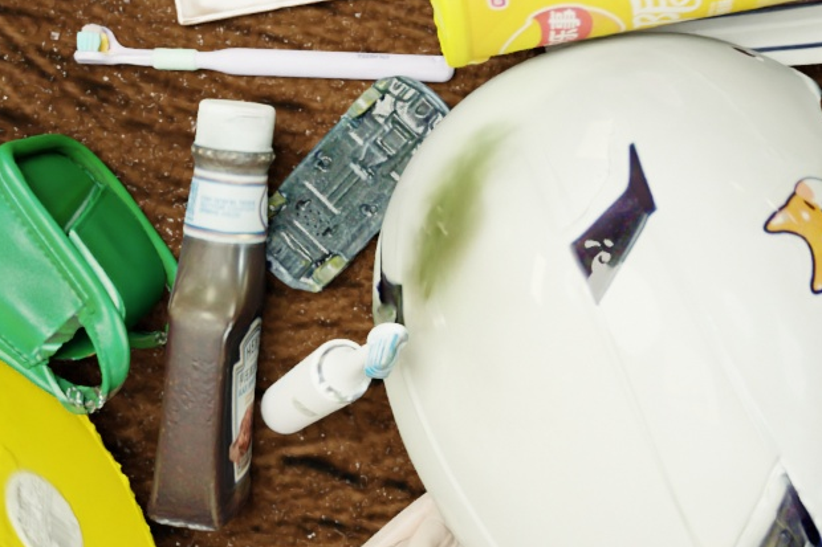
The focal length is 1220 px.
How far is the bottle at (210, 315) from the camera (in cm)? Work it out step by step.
Opposite edges: (237, 100), (196, 530)
True span ~ 20.4 cm
Apparent span = sqrt((237 - 196)**2 + (530 - 100)**2) = 432 px
Depth = focal length * true span / apparent span = 1220 * 20.4 / 432 = 57.6 cm
